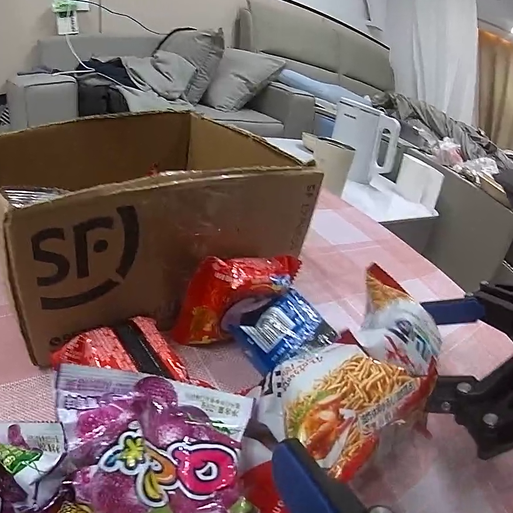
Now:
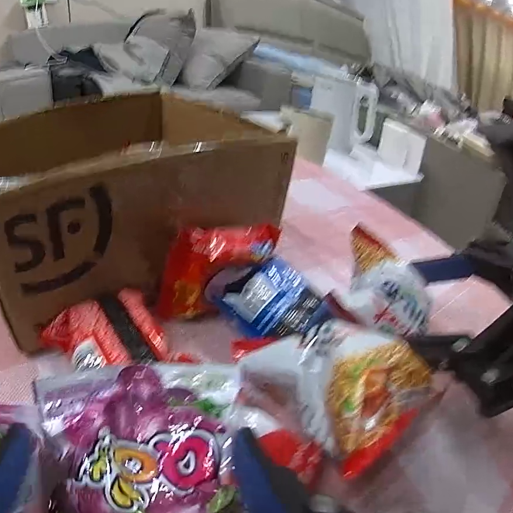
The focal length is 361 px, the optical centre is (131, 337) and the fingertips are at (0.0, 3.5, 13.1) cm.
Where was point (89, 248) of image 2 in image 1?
[112, 268]
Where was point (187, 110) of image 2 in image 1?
[216, 134]
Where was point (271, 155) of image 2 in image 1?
[298, 186]
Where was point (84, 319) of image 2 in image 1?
[100, 344]
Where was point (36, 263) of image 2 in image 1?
[59, 279]
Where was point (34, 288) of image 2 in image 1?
[54, 303]
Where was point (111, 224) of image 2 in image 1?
[137, 245]
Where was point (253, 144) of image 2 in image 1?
[282, 174]
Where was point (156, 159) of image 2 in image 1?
[186, 183]
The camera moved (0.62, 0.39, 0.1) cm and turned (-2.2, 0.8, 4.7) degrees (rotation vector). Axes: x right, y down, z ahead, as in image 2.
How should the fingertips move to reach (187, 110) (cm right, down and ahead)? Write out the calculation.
In image 1: (216, 134)
Lens distortion: too large to triangulate
Depth by eye ≈ 26.0 cm
Right of the camera ≈ 4.8 cm
Down from the camera ≈ -19.2 cm
Offset = (right, down, depth) - fingertips = (4.8, -19.2, 26.0) - (0.0, 3.5, 13.1) = (4.8, -22.7, 12.9) cm
Between the fingers? no
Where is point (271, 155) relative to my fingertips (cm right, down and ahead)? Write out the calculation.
In image 1: (298, 186)
Lens distortion: too large to triangulate
Depth by eye ≈ 18.8 cm
Right of the camera ≈ 8.6 cm
Down from the camera ≈ -11.1 cm
Offset = (right, down, depth) - fingertips = (8.6, -11.1, 18.8) - (0.0, 3.5, 13.1) = (8.6, -14.6, 5.7) cm
Between the fingers? no
